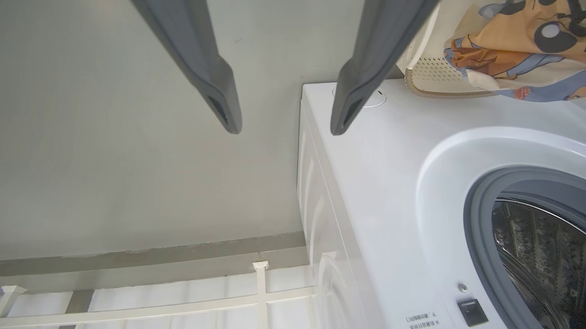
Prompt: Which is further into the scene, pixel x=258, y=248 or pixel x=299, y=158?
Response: Farther: pixel x=258, y=248

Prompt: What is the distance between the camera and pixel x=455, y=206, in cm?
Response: Its depth is about 28.8 centimeters.

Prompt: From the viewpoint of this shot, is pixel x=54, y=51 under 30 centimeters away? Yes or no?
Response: No

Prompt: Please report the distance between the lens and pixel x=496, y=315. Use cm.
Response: Around 20.3 centimeters.

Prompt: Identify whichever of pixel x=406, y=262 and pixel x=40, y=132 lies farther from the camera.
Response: Looks like pixel x=40, y=132.

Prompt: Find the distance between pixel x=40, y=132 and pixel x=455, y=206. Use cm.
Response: Around 80.7 centimeters.

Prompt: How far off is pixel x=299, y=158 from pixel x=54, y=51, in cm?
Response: About 52.9 centimeters apart.

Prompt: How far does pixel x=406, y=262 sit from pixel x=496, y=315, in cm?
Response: About 9.6 centimeters, straight-line.

